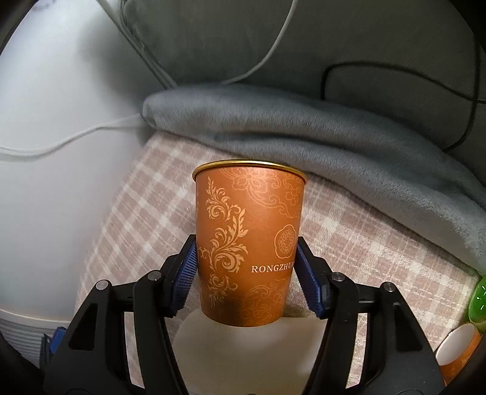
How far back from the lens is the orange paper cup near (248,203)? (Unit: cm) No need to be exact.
around 8 cm
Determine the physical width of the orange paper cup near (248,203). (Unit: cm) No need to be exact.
around 5 cm
